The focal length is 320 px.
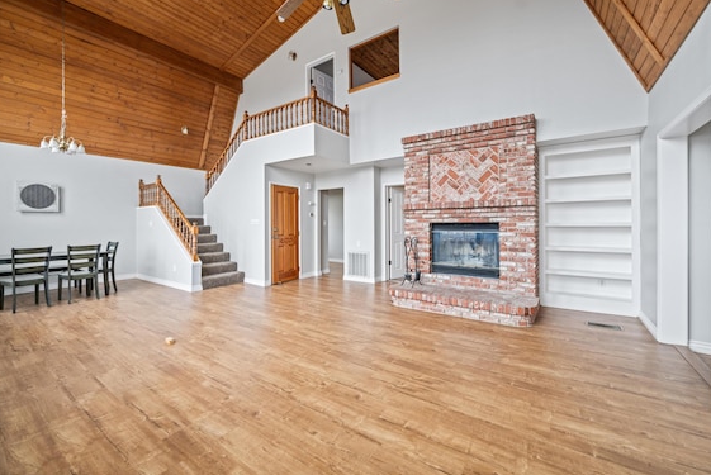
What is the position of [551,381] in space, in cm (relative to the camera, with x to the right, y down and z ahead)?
(160, 117, 264)

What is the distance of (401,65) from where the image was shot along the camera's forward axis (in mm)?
5819

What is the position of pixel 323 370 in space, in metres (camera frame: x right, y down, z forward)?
(-0.28, 1.17, 2.83)

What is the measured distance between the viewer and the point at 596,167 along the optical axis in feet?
15.2

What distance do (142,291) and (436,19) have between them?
24.1 feet

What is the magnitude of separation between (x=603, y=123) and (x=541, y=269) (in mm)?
2173

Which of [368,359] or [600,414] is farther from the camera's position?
[368,359]

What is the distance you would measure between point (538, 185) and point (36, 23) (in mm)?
8480

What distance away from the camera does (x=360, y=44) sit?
6561 mm

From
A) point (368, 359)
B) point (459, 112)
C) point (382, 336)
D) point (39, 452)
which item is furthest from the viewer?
point (459, 112)

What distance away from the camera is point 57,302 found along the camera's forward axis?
5.24m

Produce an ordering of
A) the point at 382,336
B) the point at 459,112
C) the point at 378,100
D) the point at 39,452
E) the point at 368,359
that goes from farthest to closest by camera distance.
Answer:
1. the point at 378,100
2. the point at 459,112
3. the point at 382,336
4. the point at 368,359
5. the point at 39,452

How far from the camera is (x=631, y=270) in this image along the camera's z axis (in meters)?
4.38

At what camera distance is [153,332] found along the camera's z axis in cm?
382

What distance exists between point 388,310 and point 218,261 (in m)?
4.36

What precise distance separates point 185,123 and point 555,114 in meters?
8.02

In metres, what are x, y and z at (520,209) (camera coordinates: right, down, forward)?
(2.40, -0.42, 4.62)

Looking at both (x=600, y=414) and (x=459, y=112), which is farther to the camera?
(x=459, y=112)

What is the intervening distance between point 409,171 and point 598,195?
110 inches

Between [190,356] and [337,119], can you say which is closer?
[190,356]

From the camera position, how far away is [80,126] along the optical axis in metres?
6.37

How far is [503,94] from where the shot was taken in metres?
4.80

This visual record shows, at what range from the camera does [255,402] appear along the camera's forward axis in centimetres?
235
